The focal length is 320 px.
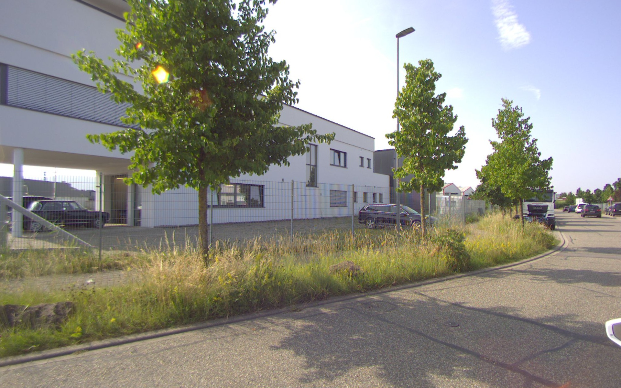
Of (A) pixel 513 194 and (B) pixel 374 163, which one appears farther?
(B) pixel 374 163

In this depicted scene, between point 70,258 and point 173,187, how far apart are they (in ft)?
12.6

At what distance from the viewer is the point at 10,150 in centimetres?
1358

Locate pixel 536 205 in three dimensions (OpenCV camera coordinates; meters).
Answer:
(20.88, 0.85, 29.72)

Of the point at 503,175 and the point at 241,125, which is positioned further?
the point at 503,175

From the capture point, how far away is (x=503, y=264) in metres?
8.45

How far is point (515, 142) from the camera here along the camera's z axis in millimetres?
12726

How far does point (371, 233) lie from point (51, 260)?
35.5 feet

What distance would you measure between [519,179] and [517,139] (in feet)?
5.35

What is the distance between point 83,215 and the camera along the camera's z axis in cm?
708

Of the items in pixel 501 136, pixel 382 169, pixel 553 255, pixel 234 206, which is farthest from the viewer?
pixel 382 169

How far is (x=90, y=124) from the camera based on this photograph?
14.6 m

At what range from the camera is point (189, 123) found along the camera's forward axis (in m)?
4.82

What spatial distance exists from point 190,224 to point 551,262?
52.3 feet

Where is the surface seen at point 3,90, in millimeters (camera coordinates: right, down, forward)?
(-11991, -3937, 12334)

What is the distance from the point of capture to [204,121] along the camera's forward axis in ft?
14.1

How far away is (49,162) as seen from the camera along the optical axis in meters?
17.8

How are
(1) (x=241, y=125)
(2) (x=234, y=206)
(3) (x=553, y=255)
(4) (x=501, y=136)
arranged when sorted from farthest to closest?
(2) (x=234, y=206), (4) (x=501, y=136), (3) (x=553, y=255), (1) (x=241, y=125)

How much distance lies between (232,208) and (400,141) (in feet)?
50.5

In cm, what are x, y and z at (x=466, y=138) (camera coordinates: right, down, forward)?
(385, -141, 799)

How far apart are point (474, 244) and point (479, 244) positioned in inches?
23.9

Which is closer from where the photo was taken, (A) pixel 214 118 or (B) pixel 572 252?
(A) pixel 214 118

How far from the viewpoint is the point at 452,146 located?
8020 mm
